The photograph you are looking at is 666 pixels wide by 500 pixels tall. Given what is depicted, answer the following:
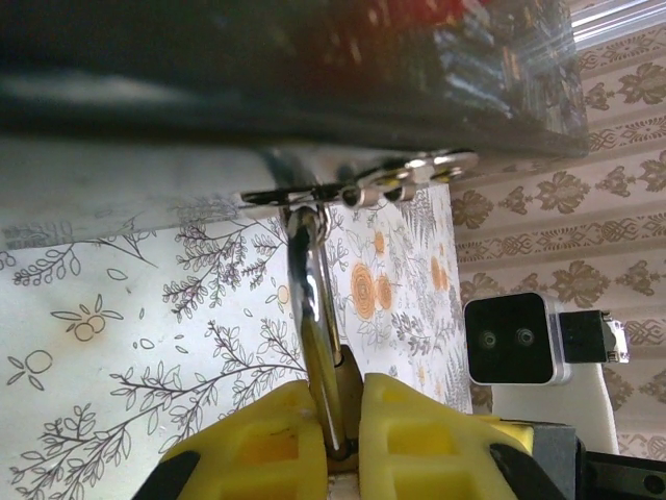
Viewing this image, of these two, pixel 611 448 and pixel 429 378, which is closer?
pixel 611 448

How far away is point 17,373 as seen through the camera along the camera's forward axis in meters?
0.10

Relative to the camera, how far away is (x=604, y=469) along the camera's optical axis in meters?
0.15

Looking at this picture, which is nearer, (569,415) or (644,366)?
(569,415)

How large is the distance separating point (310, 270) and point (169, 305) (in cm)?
8.5

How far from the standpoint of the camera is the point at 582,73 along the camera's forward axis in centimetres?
63.5

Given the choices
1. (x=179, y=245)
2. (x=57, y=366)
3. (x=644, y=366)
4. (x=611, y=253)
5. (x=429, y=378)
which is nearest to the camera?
(x=57, y=366)

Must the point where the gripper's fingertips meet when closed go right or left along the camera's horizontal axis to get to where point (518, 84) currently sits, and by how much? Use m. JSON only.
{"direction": "right", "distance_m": 0.035}

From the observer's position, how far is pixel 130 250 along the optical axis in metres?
0.13

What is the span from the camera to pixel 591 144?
60.6 cm

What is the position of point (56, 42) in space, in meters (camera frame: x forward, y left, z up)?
(0.029, 0.020, 0.015)

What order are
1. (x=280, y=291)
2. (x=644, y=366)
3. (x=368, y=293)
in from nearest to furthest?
1. (x=280, y=291)
2. (x=368, y=293)
3. (x=644, y=366)

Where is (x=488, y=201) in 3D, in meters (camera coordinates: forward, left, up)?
(0.659, -0.248, 0.080)

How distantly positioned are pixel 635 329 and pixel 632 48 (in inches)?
16.61

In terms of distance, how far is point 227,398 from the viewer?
15.4 centimetres

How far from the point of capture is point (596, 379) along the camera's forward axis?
0.17 metres

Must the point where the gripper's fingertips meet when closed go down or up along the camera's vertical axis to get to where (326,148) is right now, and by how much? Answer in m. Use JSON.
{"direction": "up", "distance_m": 0.047}

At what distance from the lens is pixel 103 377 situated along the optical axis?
0.11 meters

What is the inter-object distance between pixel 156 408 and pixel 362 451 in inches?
3.53

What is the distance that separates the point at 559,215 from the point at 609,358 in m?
0.50

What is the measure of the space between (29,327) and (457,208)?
25.63 inches

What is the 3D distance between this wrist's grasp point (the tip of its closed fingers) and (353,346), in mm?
164

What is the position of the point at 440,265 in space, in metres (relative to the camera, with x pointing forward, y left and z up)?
(0.504, -0.129, -0.018)

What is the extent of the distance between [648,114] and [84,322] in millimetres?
733

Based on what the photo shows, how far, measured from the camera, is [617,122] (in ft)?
1.95

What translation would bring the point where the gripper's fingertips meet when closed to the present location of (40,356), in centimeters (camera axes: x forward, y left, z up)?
(0.6, 7.6, 0.8)

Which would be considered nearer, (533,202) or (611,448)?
(611,448)
